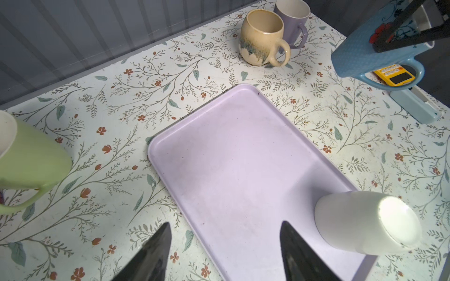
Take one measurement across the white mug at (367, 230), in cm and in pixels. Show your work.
Real size ≈ 7.8 cm
Edge pixels: (365, 253), (371, 191)
Apparent size = √((371 − 365)² + (253 − 191)²) = 62 px
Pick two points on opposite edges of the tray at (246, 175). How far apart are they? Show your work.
Real size ≈ 27.6 cm
Edge pixels: (201, 243), (331, 163)
Apparent size = √((331 − 201)² + (243 − 163)²) = 153 px
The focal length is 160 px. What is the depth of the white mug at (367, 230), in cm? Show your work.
Depth = focal length × real size ÷ apparent size = 160 × 7.8 ÷ 62 = 20.1 cm
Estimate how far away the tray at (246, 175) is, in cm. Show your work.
Depth = focal length × real size ÷ apparent size = 160 × 27.6 ÷ 153 = 28.9 cm
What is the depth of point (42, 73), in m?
0.34
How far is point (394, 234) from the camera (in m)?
0.18
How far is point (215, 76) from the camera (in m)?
0.39
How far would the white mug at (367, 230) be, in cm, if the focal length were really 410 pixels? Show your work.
Depth = focal length × real size ÷ apparent size = 410 × 7.8 ÷ 62 = 51.6 cm
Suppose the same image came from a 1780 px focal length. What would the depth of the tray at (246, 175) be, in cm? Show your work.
Depth = focal length × real size ÷ apparent size = 1780 × 27.6 ÷ 153 = 321.1 cm
